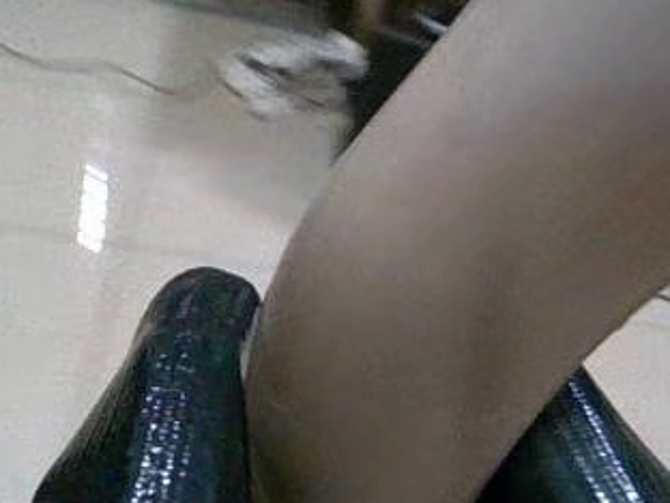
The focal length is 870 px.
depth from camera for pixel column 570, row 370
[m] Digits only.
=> 0.063
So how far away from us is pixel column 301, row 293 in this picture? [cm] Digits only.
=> 6.3
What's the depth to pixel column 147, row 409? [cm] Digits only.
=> 6.1
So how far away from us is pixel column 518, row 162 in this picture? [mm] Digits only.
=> 56
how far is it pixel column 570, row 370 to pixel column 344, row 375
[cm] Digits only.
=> 1.6
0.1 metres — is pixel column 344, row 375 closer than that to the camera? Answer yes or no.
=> Yes
